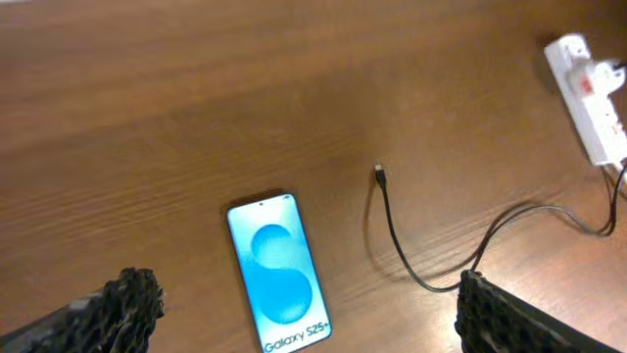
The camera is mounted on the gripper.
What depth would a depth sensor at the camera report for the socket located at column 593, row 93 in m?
0.461
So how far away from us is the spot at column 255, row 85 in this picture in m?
0.366
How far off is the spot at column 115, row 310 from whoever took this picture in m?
0.076
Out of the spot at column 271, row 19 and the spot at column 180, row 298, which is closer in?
spot at column 180, row 298
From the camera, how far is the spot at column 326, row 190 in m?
0.367
